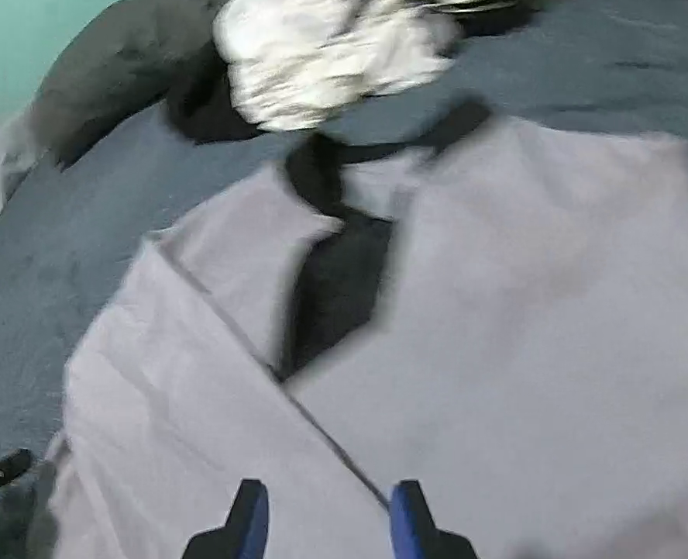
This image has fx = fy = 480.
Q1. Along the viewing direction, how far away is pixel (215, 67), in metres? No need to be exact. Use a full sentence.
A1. Along the camera's viewing axis, pixel (215, 67) is 0.67 metres out.

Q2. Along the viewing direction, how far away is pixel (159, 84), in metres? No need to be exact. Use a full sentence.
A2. Along the camera's viewing axis, pixel (159, 84) is 0.85 metres out.

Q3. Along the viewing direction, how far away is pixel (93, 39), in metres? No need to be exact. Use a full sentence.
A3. Along the camera's viewing axis, pixel (93, 39) is 0.83 metres out.

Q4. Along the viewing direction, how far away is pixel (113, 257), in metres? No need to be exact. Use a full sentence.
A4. Along the camera's viewing axis, pixel (113, 257) is 0.53 metres out.

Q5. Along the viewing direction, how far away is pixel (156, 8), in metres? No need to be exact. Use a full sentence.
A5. Along the camera's viewing axis, pixel (156, 8) is 0.81 metres out.

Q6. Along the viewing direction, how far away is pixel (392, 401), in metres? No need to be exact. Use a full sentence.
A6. Along the camera's viewing axis, pixel (392, 401) is 0.25 metres out.

